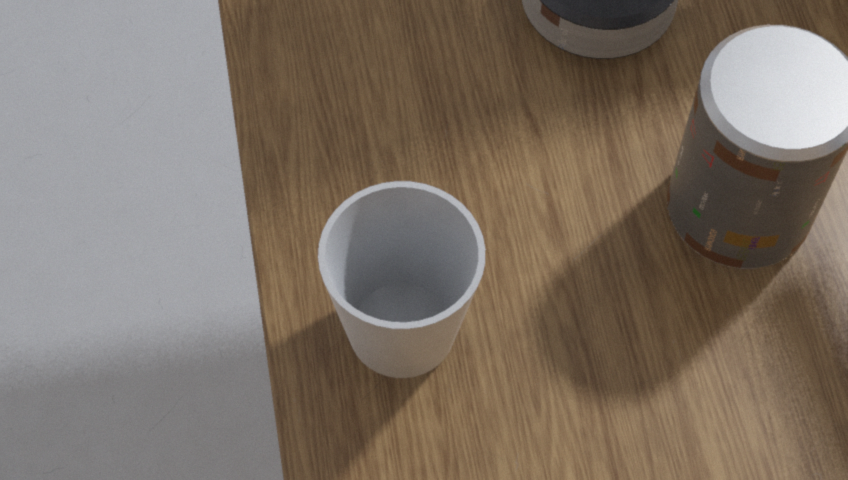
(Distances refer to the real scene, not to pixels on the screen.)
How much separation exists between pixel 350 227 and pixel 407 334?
0.063 meters

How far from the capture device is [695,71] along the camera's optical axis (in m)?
0.838

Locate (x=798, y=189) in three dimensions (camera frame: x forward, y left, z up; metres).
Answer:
(0.710, -0.170, 0.023)

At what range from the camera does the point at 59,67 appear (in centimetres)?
166.8

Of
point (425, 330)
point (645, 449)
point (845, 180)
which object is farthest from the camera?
point (845, 180)

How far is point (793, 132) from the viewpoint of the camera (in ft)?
2.261

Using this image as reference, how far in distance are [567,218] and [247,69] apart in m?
0.190

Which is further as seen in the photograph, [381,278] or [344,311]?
[381,278]

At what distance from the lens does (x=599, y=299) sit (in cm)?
77.2

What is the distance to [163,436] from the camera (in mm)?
1469

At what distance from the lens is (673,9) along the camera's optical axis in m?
0.834

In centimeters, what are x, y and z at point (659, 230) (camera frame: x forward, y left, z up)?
(79.1, -11.9, 0.5)

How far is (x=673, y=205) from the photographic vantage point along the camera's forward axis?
30.67 inches

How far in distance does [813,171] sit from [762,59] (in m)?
0.056

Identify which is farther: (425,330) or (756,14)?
(756,14)

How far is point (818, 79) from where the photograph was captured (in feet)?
2.306

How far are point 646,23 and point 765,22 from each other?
0.262 ft
